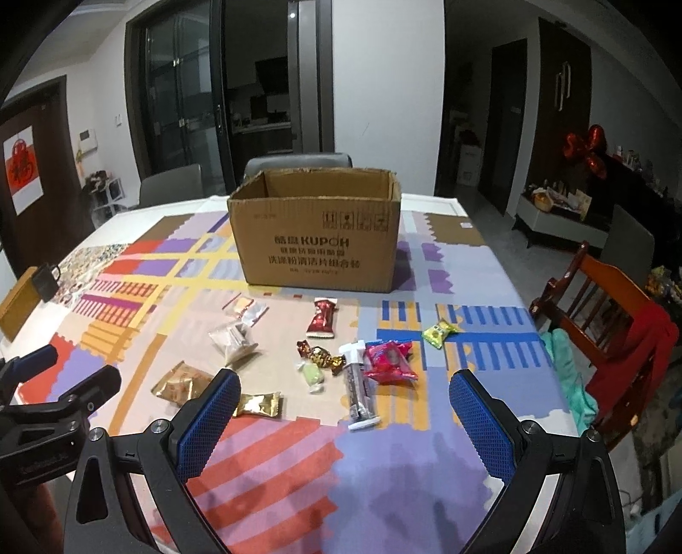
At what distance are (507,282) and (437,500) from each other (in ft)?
1.231

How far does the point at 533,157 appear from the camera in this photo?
1667 mm

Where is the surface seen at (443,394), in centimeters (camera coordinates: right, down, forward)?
(10.9, 11.2, 26.4)

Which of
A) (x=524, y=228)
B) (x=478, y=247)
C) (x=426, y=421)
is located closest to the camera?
(x=426, y=421)

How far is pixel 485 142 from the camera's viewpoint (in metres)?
2.588

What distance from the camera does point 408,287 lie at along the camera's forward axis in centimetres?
40.2

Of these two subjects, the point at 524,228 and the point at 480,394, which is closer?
the point at 480,394

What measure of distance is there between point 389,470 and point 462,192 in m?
3.372

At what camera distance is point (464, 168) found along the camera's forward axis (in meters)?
2.944

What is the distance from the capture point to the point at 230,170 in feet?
4.964

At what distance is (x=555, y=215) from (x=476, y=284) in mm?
2073

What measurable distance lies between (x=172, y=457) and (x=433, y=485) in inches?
9.07

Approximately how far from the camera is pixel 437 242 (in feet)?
1.671

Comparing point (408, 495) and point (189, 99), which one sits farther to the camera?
point (189, 99)

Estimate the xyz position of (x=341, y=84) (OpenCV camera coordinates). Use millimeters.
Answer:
(-18, -1095, 1055)

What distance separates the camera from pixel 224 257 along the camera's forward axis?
1.581ft

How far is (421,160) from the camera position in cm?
129.8
